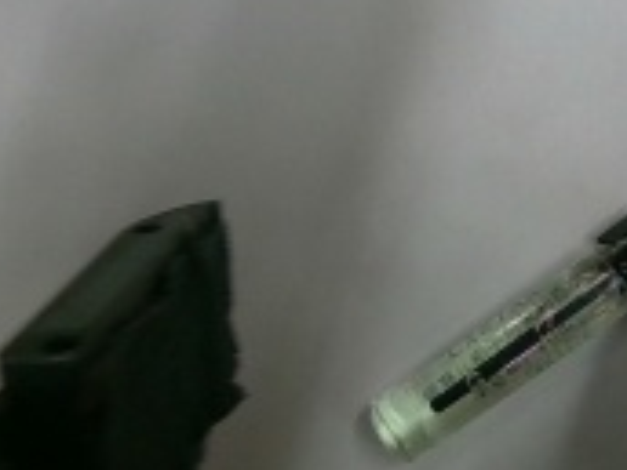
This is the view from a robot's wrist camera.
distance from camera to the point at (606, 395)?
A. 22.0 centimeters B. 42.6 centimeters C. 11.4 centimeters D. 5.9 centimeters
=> C
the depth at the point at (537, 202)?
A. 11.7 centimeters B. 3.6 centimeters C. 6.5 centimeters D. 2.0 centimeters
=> A
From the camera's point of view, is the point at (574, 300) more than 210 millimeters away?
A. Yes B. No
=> B
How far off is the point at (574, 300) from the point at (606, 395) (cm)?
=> 1.7 centimeters
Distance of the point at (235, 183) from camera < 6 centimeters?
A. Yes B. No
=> B
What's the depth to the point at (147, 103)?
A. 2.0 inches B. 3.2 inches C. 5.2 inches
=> C
